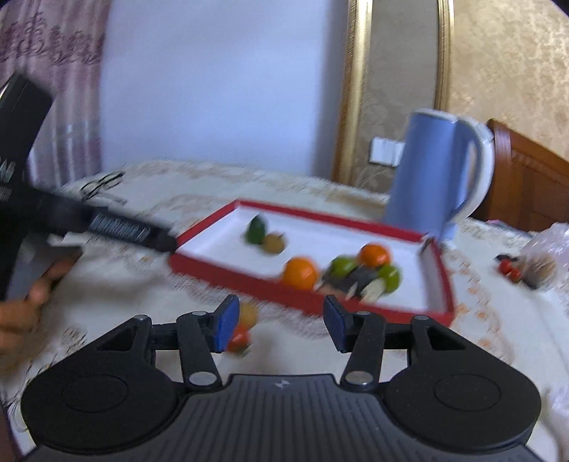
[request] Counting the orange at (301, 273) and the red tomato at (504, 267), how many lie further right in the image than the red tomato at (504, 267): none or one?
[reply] none
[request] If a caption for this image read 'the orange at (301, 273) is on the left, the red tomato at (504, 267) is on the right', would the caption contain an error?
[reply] no
